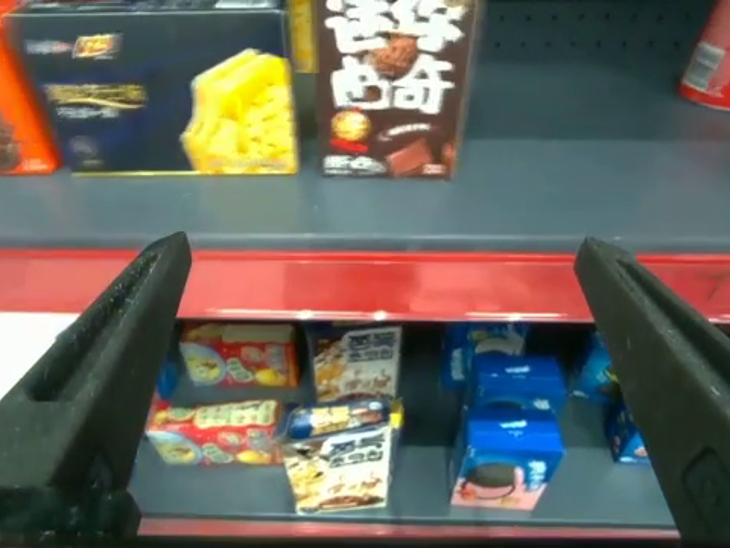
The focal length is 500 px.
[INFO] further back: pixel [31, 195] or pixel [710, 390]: pixel [31, 195]
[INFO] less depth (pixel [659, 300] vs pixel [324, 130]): pixel [659, 300]
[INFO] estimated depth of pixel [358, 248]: 11.5 in
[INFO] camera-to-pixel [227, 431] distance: 21.6 in
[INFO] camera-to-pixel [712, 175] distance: 14.1 in
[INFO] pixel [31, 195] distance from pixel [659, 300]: 13.8 in
